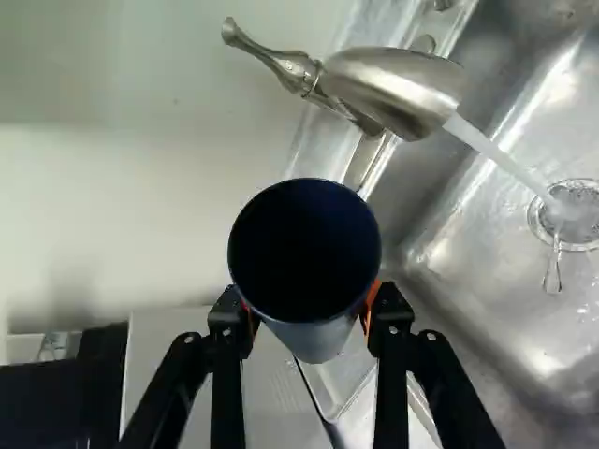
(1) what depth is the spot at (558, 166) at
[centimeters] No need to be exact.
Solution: 36 cm
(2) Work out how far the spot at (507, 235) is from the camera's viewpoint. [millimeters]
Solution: 402 mm
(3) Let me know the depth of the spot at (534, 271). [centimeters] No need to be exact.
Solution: 37 cm
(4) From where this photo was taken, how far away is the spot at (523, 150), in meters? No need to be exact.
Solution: 0.39 m
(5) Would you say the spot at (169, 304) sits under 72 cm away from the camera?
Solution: yes
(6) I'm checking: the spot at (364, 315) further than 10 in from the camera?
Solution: no
